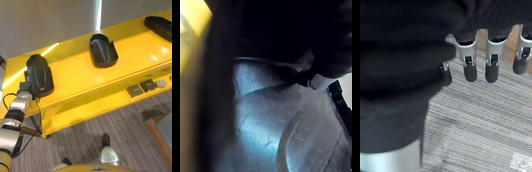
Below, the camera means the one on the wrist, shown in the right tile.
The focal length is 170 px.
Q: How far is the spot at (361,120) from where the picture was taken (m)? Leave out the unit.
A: 0.060
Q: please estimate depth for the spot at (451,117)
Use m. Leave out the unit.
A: 0.563
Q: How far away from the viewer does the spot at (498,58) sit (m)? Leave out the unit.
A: 0.173
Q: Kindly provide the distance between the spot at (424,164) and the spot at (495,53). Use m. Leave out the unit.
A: 0.441
